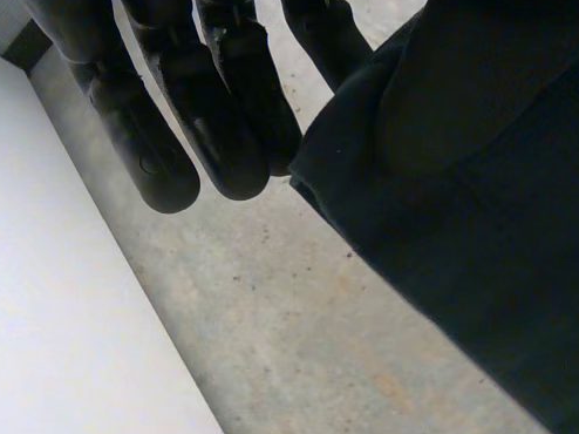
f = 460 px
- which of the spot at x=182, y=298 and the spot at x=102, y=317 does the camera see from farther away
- The spot at x=182, y=298
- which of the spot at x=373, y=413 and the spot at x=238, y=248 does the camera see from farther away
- The spot at x=238, y=248
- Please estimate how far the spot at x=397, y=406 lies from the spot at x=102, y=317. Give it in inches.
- 15.0 in
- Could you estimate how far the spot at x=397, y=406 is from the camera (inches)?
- 21.2 in
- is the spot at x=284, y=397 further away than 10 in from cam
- Yes
